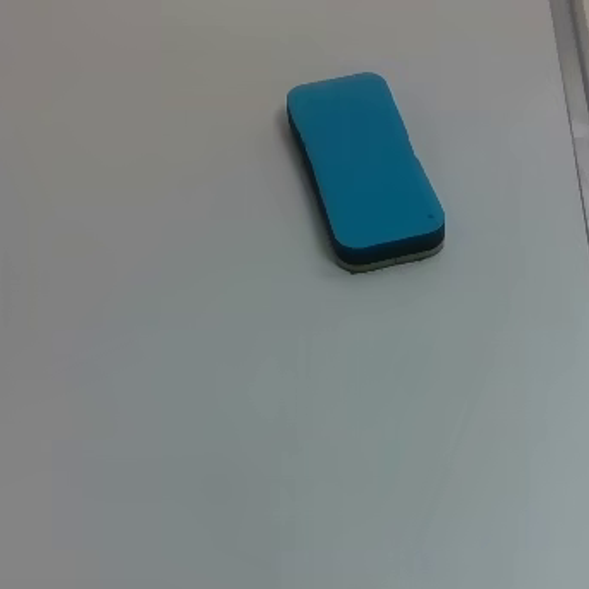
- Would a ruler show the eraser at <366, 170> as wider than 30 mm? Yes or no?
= Yes.
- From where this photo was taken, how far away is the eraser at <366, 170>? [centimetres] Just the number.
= 49.2
